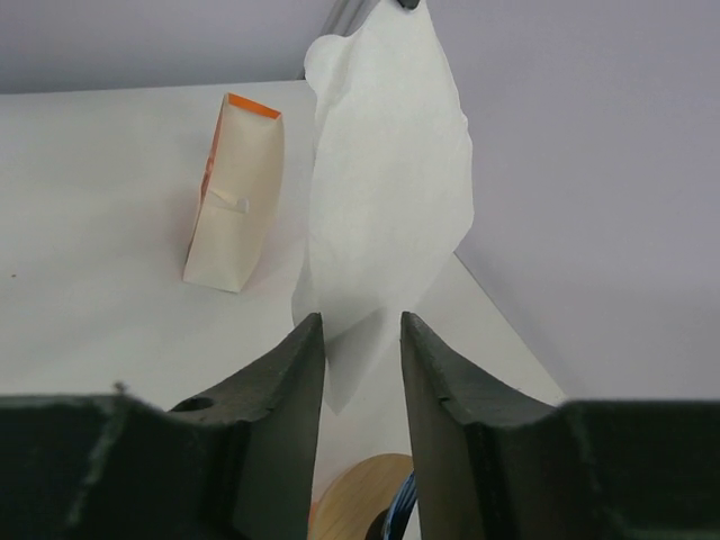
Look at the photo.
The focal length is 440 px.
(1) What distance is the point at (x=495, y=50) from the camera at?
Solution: 563 millimetres
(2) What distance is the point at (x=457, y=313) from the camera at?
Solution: 597 millimetres
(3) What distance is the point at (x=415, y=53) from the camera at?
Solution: 145 millimetres
